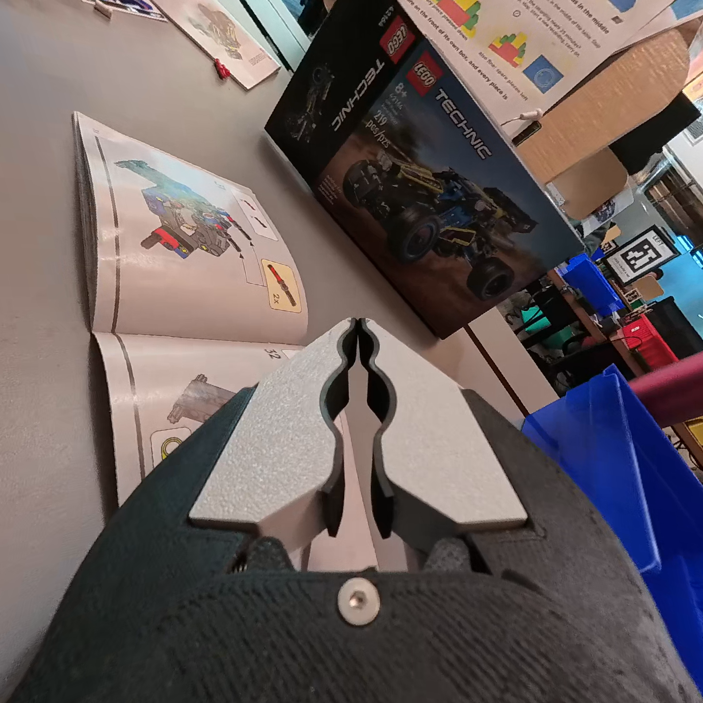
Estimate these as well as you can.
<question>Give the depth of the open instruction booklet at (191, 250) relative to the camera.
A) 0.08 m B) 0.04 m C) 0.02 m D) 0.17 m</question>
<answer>D) 0.17 m</answer>
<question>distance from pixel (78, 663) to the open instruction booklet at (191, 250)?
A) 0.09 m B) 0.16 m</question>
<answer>B) 0.16 m</answer>
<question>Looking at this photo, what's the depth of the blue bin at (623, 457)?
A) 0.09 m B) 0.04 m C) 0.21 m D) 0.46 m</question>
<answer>C) 0.21 m</answer>
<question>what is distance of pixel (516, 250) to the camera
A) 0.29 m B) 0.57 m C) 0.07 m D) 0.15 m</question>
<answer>A) 0.29 m</answer>
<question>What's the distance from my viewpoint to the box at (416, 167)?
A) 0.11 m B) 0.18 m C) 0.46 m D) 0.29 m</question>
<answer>D) 0.29 m</answer>
